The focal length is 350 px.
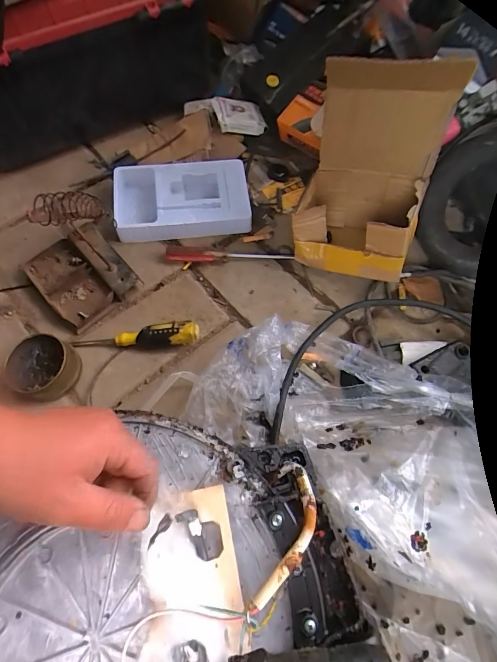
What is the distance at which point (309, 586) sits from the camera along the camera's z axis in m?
0.265

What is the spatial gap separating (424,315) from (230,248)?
0.262m

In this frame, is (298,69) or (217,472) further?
(298,69)

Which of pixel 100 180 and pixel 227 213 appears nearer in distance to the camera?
pixel 227 213

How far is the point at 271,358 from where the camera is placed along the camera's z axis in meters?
0.354

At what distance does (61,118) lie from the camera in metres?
0.469

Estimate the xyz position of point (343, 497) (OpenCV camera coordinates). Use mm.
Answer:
(84, 146, 307)

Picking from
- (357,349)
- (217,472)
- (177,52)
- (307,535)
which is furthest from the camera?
(177,52)

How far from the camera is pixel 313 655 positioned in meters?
0.225

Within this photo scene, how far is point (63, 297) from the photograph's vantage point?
42.2cm

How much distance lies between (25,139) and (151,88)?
186 millimetres

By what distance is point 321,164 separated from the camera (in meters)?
0.426

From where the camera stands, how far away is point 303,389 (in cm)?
37.8

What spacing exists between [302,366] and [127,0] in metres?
0.496

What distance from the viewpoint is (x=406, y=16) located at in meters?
0.534

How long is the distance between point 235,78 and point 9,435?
2.070 feet

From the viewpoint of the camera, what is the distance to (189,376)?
14.46 inches

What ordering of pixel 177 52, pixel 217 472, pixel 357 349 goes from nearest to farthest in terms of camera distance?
pixel 217 472
pixel 357 349
pixel 177 52

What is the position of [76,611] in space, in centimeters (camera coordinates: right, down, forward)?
(-12.7, 20.7, 25.8)

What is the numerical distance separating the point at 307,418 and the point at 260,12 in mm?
655

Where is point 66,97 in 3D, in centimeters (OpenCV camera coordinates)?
(-23.1, -29.7, 44.6)

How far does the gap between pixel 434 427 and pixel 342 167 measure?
31.4 centimetres

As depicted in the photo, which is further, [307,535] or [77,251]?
[77,251]
